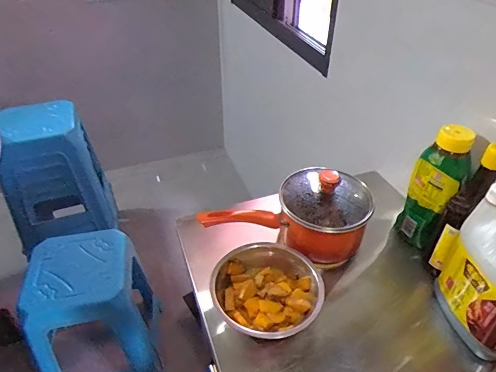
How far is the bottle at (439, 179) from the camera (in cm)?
67.3
